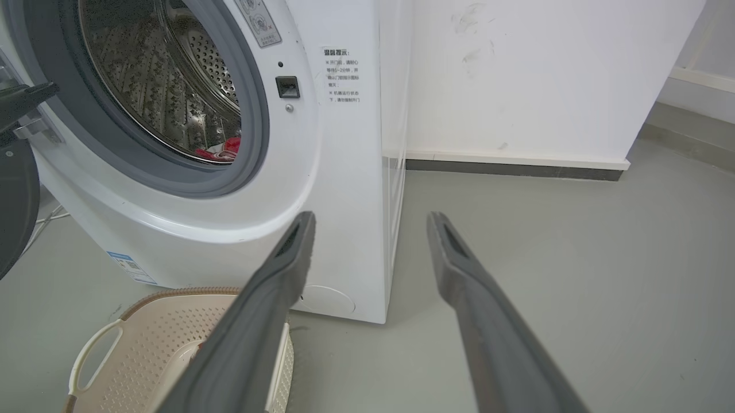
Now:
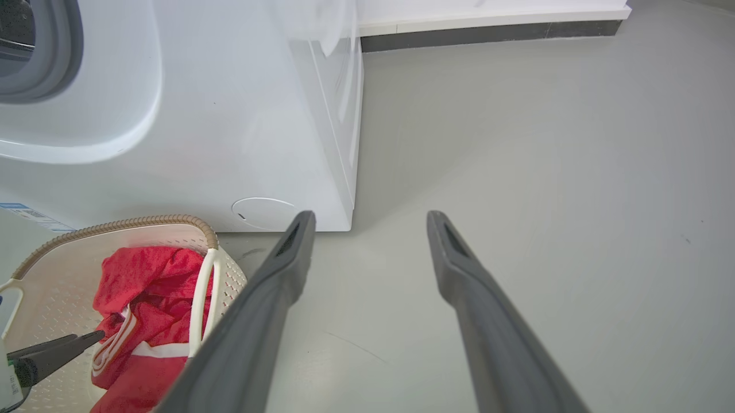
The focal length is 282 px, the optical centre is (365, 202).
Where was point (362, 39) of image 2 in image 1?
[406, 160]
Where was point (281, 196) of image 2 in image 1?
[340, 287]
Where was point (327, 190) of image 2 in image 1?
[377, 288]
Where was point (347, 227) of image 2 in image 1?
[382, 319]
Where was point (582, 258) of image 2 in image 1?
[587, 379]
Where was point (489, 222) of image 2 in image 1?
hidden
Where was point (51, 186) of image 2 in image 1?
[168, 251]
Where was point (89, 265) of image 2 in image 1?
[173, 318]
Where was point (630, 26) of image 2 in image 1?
[630, 175]
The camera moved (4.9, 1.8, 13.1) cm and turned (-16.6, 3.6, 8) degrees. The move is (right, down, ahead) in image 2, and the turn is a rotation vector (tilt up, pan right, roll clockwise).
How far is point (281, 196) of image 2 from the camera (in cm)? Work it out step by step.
Same point in image 1: (340, 287)
Lens distortion: small
Corrected for the turn = (340, 287) rotated by (16.6, -3.6, -8) degrees = (330, 207)
Parallax in x = 330 - 281 = 49 px
Pixels from centre = 330 - 365 = -35 px
Depth = (focal length * move right - pixels from centre * move ahead) / parallax = (282 * 4.9 - (-35) * 13.1) / 49 = (1381.8 - (-458.5)) / 49 = 1840.3 / 49 = 37.6 cm
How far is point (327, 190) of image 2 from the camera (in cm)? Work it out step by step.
Same point in image 1: (377, 288)
Lens distortion: small
Corrected for the turn = (377, 288) rotated by (16.6, -3.6, -8) degrees = (365, 203)
Parallax in x = 365 - 327 = 38 px
Pixels from centre = 365 - 365 = 0 px
Depth = (focal length * move right - pixels from centre * move ahead) / parallax = (282 * 4.9 - 0 * 13.1) / 38 = (1381.8 - 0) / 38 = 1381.8 / 38 = 36.4 cm
